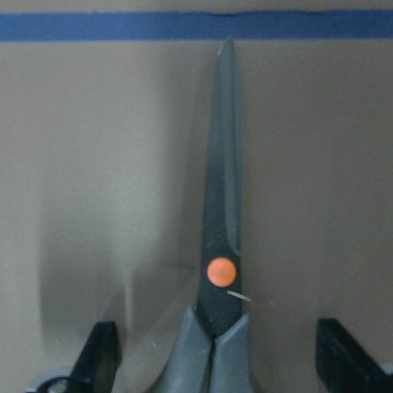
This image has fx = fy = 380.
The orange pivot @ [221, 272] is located 1.6 in from the end effector's fingertips.
